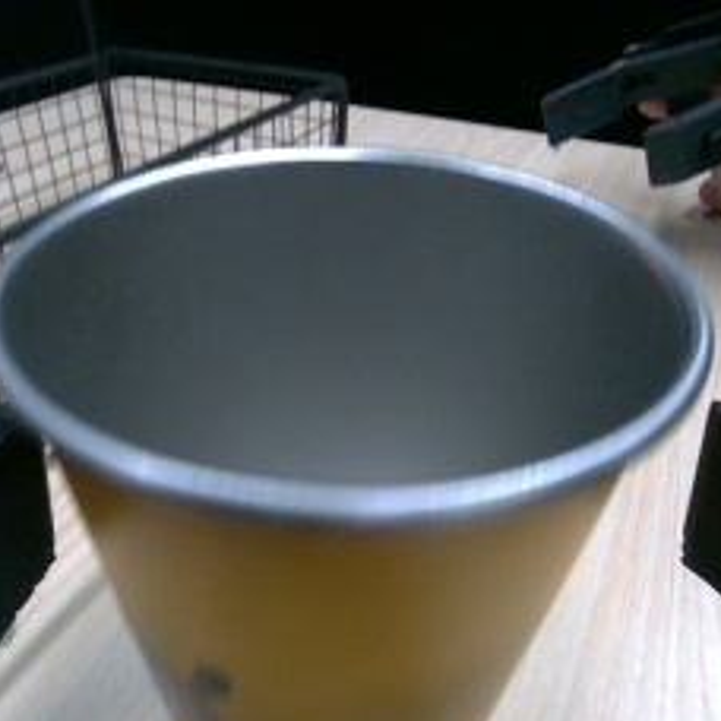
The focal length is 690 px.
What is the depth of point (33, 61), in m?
1.45
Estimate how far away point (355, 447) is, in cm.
14.1
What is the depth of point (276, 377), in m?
0.13
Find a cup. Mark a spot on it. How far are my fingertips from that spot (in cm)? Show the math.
Where the fingertips would meet: pixel (365, 425), depth: about 11.4 cm
Cup: pixel (333, 333), depth: about 13.1 cm
Forward = object depth - fingertip depth = 13.1 - 11.4 = 1.7 cm
Right of the fingertips: about -0.5 cm
Down from the fingertips: about -1.6 cm
Distance = sqrt(forward^2 + right^2 + down^2) = sqrt(1.7^2 + (-0.5)^2 + (-1.6)^2) = 2.4 cm
